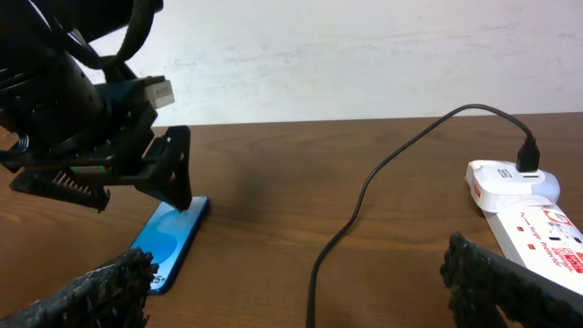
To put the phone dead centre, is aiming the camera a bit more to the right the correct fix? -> no
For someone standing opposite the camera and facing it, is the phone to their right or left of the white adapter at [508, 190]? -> right
